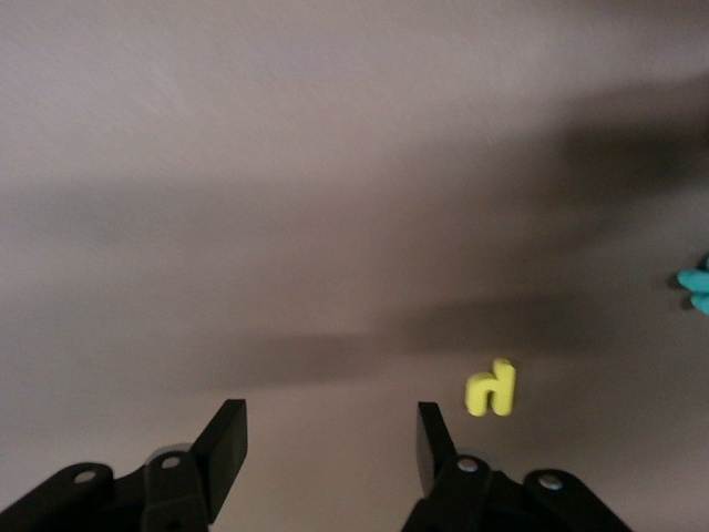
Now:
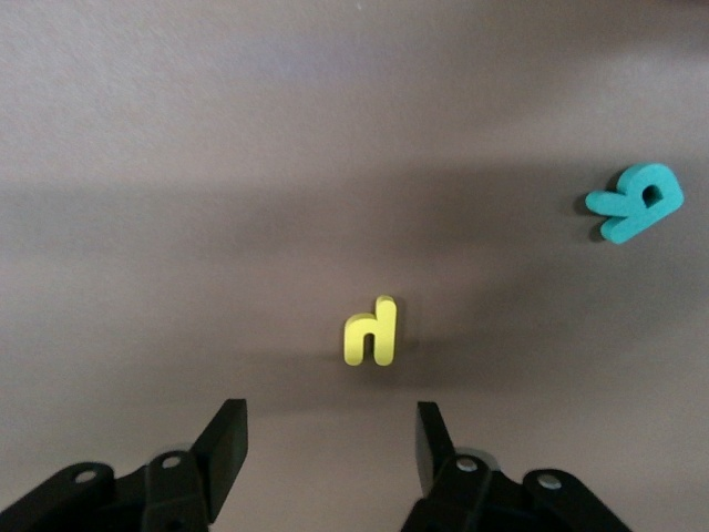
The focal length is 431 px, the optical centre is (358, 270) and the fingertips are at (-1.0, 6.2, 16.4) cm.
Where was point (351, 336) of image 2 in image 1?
[474, 391]
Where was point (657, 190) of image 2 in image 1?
out of view
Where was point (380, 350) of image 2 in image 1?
[500, 405]
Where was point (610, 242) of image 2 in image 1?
[700, 311]
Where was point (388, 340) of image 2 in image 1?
[507, 397]
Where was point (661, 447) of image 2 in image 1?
out of view
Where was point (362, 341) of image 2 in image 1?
[484, 397]
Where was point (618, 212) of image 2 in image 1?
[706, 288]
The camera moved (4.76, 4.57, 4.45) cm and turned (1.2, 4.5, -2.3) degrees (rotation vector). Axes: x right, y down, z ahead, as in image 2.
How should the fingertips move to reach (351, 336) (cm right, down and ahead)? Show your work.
In image 1: (474, 391)
Lens distortion: small
Corrected for the turn = (474, 391) rotated by (-1.2, -4.5, 2.3) degrees = (434, 402)
Disparity in x = 434 - 351 = 83 px
Pixels from centre = 434 - 358 = 76 px
Depth = (focal length * move right - pixels from centre * move ahead) / disparity = (431 * 4.76 - 76 * 4.45) / 83 = (2051.56 - 338.2) / 83 = 1713.36 / 83 = 20.6 cm
Right of the camera = (x - centre x) * depth / focal length = (351 - 358) * 20.6 / 431 = -0.3 cm
Down from the camera = (y - centre y) * depth / focal length = (336 - 270) * 20.6 / 431 = 3.2 cm
Offset = (right, down, depth) - fingertips = (-0.3, 3.2, 20.6) - (-1.0, 6.2, 16.4) = (0.7, -3.0, 4.2) cm
Between the fingers? no
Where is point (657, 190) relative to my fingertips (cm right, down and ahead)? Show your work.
In image 1: out of view, so can't triangulate
Estimated depth: about 18.5 cm
Right of the camera: about 13.0 cm
Down from the camera: about -3.5 cm
Offset = (right, down, depth) - fingertips = (13.0, -3.5, 18.5) - (-1.0, 6.2, 16.4) = (14.0, -9.7, 2.1) cm
Between the fingers? no
